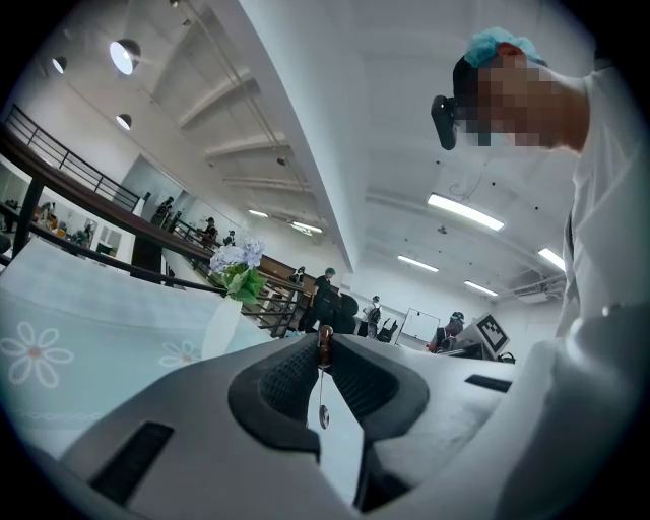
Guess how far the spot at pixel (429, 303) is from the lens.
approximately 469.5 cm
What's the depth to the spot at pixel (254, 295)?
approximately 37.8 cm
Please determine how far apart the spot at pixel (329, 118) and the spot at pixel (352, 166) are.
approximately 99.7 cm
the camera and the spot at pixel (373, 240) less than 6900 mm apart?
yes
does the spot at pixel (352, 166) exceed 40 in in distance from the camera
yes
